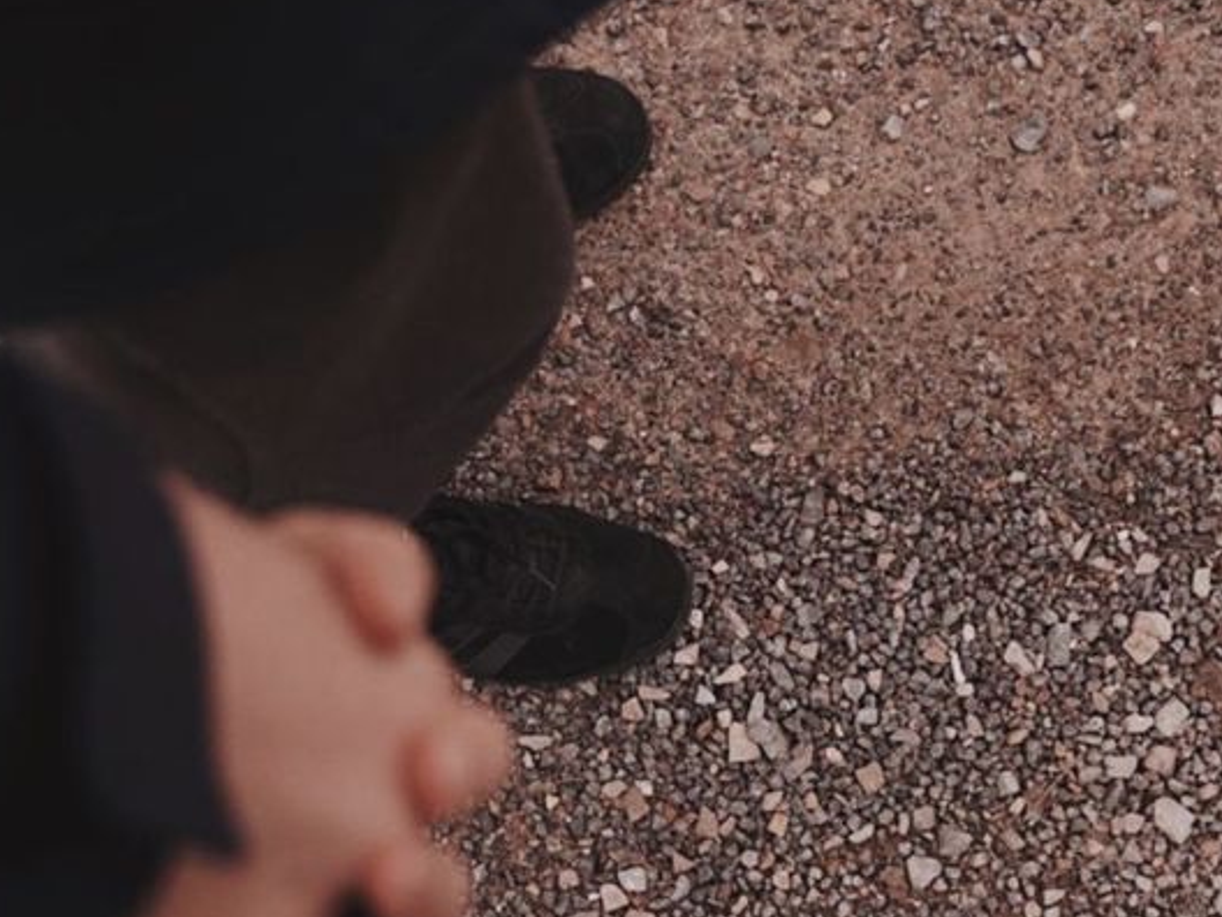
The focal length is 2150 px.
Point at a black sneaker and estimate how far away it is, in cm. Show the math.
Position in the image: (551, 591)
Edge pixels: (438, 570), (686, 614)
Span in the image = sqrt((686 - 438)^2 + (614 - 570)^2) = 252 px
True span: about 15.1 cm
Depth = focal length * true span / span in the image = 2150 * 15.1 / 252 = 128.8 cm
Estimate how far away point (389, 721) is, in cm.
71.3
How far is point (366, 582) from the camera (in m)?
0.720
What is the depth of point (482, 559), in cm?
127.3
